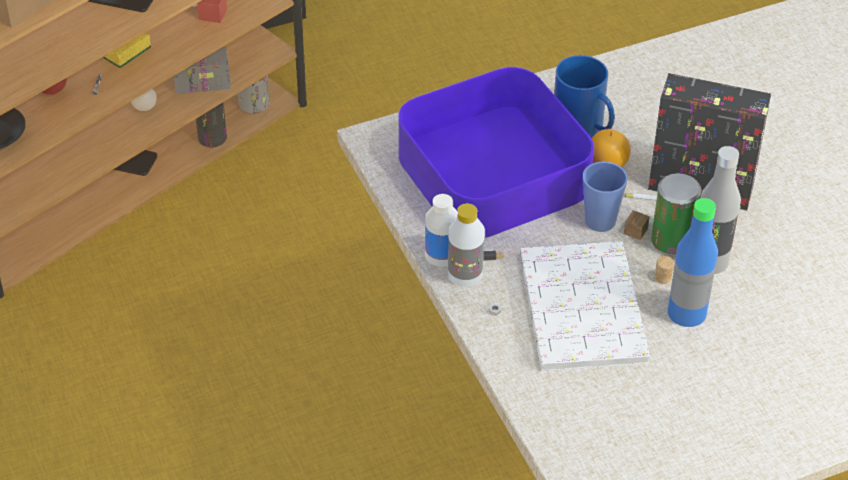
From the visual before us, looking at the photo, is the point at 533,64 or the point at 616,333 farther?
the point at 533,64

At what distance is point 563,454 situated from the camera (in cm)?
256.9

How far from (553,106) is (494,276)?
34.2cm

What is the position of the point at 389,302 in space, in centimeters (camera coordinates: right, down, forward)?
(-7.2, 13.1, 378.9)

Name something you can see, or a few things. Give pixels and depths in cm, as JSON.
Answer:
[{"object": "bottle", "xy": [466, 247], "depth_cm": 272.8}, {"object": "book", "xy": [583, 306], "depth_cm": 274.2}]

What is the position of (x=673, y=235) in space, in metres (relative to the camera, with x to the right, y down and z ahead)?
(0.387, -0.007, 2.804)

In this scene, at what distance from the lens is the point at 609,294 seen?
275.9cm

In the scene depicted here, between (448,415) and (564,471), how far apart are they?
3.427 ft

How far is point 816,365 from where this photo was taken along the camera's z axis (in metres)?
2.69

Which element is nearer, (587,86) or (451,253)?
(451,253)

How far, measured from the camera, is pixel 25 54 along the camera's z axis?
3627 millimetres

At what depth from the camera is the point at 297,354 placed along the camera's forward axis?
3689 mm

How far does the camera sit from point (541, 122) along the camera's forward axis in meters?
3.04

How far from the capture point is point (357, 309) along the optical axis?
3.77 m

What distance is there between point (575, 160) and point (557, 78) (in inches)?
5.43

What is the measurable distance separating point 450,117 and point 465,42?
1.37 m

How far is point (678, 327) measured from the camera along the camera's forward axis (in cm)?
273.6

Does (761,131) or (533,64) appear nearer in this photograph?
(761,131)
